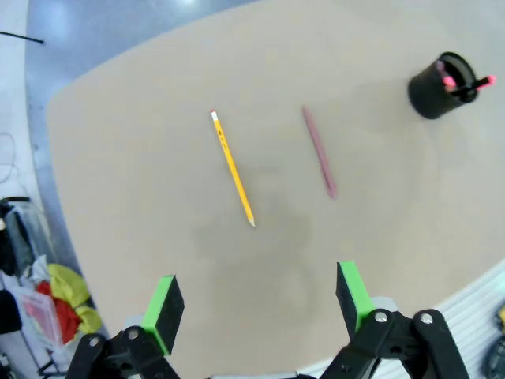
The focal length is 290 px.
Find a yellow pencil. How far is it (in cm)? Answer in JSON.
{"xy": [226, 151], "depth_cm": 41.4}
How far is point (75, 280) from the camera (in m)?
1.220
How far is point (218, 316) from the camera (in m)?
0.415
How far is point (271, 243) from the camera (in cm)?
41.5
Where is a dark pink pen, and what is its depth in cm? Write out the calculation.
Location: (319, 149)
Endpoints: (306, 107), (334, 198)
Span in the image = √((334 − 306)² + (198 − 107)²) = 95 px
True span ≈ 14.4 cm
Distance = focal length × true span / span in the image = 290 × 14.4 / 95 = 44.0 cm
